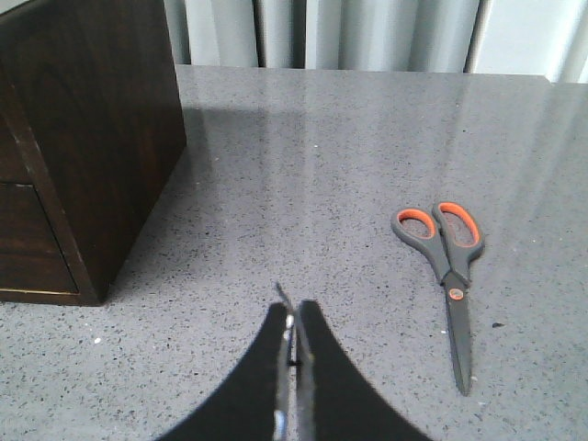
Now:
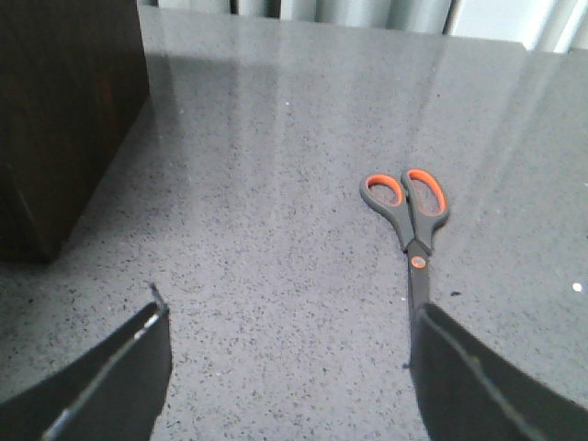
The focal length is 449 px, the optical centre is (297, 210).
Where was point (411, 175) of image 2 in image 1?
[442, 209]
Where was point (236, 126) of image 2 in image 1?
[268, 169]
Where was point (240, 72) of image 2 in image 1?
[269, 119]
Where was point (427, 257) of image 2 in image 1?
[465, 289]
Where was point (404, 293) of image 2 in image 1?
[444, 326]
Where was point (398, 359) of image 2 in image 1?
[442, 394]
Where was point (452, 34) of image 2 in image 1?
[473, 72]
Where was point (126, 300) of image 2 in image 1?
[169, 339]
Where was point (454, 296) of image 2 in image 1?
[496, 327]
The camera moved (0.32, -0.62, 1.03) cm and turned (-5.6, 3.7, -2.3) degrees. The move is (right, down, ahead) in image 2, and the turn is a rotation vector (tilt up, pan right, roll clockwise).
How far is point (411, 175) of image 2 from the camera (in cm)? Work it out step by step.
Match in image 1: (442, 209)
Lens distortion: small
Without the rotation = (442, 209) rotated by (5.6, -3.7, 2.3) degrees = (412, 171)
Parallax in y = 171 - 175 = -4 px, too small to triangulate
Estimated depth ≈ 43.8 cm
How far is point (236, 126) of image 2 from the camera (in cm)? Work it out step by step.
Match in image 1: (268, 169)
Lens distortion: small
Without the rotation = (268, 169) rotated by (5.6, -3.7, 2.3) degrees = (241, 122)
Parallax in x = 241 - 236 = 5 px, too small to triangulate
Estimated depth ≈ 48.2 cm
